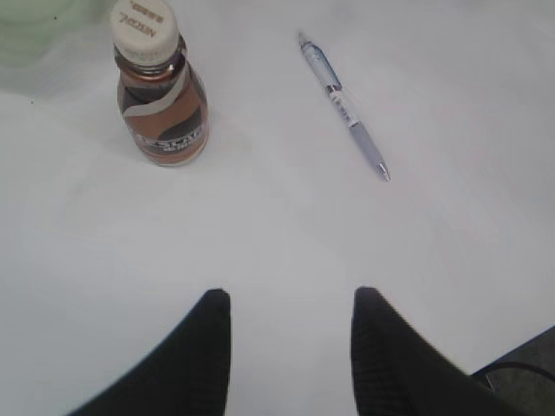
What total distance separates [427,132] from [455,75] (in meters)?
0.064

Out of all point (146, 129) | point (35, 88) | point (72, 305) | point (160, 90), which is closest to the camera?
point (160, 90)

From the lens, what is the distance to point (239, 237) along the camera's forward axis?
0.382 meters

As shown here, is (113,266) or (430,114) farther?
(430,114)

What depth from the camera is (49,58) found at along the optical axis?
39.0 centimetres

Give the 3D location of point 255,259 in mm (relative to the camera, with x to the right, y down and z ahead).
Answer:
(-17, 41, 381)

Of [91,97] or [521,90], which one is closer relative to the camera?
[91,97]

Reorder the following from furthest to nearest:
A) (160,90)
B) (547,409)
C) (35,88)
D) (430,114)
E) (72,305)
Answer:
(547,409)
(430,114)
(35,88)
(72,305)
(160,90)

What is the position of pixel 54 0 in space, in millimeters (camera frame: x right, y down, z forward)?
(-184, -172, 397)

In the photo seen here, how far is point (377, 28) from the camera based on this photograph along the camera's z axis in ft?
1.424

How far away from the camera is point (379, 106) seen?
0.420m

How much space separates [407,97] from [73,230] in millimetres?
300

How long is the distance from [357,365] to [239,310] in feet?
0.878

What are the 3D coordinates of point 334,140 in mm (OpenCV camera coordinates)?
(49, -58, 408)

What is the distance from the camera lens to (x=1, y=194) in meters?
0.366

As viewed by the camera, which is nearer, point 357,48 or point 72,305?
point 72,305

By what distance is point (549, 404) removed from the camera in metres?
1.102

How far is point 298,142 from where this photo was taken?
0.404 meters

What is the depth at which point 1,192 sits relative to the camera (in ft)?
1.201

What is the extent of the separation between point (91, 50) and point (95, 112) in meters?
0.054

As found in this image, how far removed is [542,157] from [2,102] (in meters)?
0.459

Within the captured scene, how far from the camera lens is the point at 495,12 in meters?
0.453

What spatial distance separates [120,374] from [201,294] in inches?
3.12
